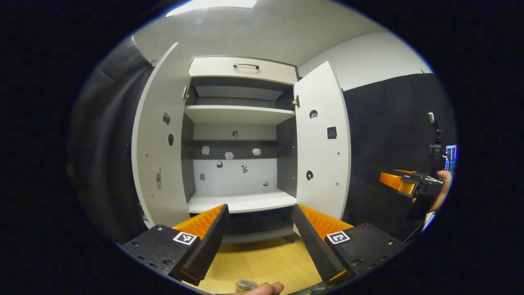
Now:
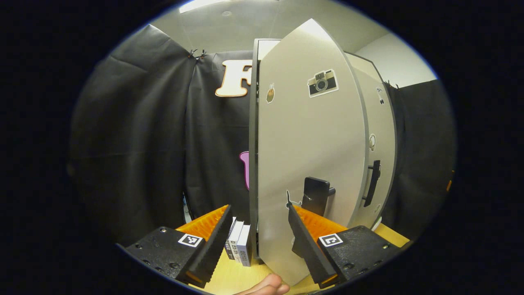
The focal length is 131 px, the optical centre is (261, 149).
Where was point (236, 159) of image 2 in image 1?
hidden
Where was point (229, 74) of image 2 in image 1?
hidden
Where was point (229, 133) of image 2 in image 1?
hidden
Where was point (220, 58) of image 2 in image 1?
hidden
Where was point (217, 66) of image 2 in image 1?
hidden
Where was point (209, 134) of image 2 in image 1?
hidden
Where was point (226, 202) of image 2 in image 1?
hidden
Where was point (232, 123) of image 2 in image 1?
hidden
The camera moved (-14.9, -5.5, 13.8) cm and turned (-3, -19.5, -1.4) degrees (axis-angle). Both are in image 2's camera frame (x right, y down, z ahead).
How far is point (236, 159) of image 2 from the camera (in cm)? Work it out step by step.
Same point in image 1: hidden, so can't triangulate
Depth ≈ 72.1 cm
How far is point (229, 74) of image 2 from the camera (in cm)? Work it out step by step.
Same point in image 1: hidden, so can't triangulate
Depth ≈ 66.8 cm
